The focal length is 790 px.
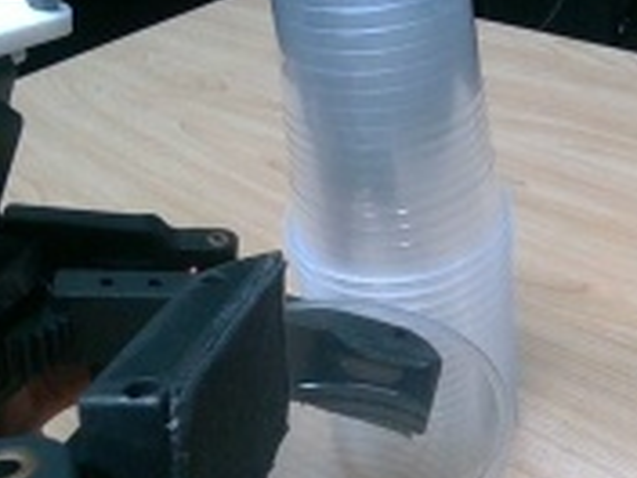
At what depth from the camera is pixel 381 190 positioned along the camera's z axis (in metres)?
0.21

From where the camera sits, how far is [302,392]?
0.603 ft

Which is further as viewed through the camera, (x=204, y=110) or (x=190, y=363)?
(x=204, y=110)

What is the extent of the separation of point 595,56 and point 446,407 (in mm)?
434

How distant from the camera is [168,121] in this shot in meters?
0.54

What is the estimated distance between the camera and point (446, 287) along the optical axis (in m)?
0.22

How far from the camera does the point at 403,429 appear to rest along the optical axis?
0.587 ft

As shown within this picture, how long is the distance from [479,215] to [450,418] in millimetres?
68

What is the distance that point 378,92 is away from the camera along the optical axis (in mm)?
196

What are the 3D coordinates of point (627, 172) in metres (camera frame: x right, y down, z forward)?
(0.170, -0.037, 0.413)

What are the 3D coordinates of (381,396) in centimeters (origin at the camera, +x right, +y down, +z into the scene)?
(1.5, 3.6, 17.8)

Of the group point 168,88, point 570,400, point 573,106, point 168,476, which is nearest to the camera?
point 168,476

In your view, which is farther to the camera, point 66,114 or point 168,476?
point 66,114

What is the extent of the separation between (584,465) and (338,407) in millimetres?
127

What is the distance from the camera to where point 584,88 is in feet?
1.64

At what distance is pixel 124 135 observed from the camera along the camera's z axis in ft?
1.75

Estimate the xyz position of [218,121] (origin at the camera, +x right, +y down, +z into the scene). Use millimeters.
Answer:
(-62, -76, 534)

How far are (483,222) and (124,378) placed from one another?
163mm

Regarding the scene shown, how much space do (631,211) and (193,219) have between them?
0.23m

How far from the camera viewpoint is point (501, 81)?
0.52 metres

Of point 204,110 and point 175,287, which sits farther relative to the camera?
point 204,110

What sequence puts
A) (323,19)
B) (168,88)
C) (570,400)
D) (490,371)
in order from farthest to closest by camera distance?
(168,88) > (570,400) > (323,19) > (490,371)
